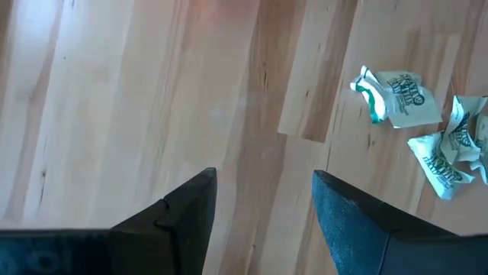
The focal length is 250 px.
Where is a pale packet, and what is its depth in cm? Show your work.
Position in the image: (460, 149)
Edges: (458, 161), (467, 96)
Apparent span = √((467 - 458)² + (161 - 96)²) = 66 px
Real span ≈ 5.2 cm
Distance from the camera = focal length × real span / apparent span = 250 × 5.2 / 66 = 19.7 cm
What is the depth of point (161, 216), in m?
0.07
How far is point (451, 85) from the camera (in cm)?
20.5
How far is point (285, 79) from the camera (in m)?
0.23
